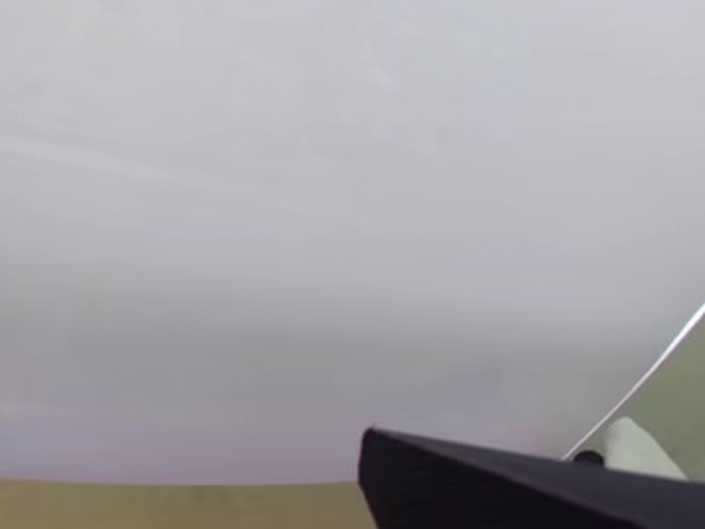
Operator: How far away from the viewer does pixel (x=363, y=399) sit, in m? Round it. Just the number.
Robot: 0.83
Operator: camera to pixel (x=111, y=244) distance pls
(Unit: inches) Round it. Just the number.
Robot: 21
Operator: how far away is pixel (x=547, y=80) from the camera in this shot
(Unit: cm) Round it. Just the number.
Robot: 63
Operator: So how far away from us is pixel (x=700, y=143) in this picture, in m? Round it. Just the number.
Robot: 0.80
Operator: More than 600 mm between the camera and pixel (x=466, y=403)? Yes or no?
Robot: yes
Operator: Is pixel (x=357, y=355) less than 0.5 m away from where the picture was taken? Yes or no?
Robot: no
